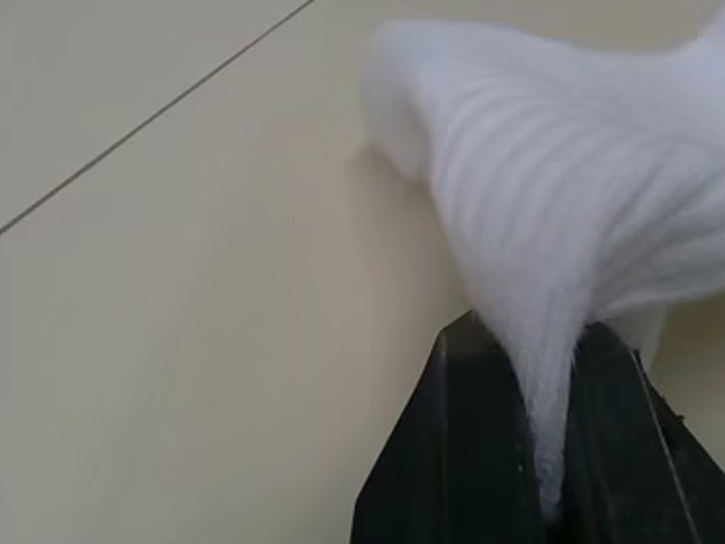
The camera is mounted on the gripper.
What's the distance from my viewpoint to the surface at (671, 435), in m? Maybe 0.064 m.
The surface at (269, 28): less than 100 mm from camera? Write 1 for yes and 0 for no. 0
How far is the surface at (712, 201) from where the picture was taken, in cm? Looks like 7.9 cm.
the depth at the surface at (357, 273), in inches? 5.4 in or so.
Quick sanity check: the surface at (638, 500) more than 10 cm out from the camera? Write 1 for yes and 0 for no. 0
